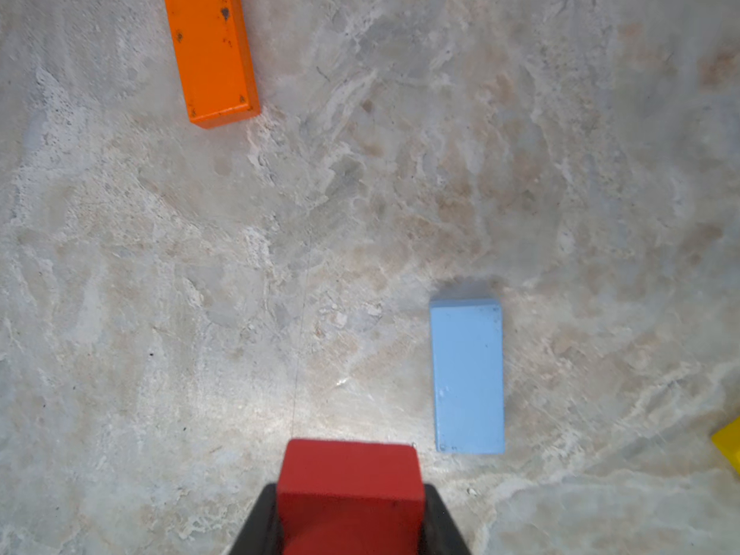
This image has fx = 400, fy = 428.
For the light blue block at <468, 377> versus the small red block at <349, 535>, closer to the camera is the small red block.
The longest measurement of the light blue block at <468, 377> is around 62 millimeters.
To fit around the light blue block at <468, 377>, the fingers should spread 28 millimeters.
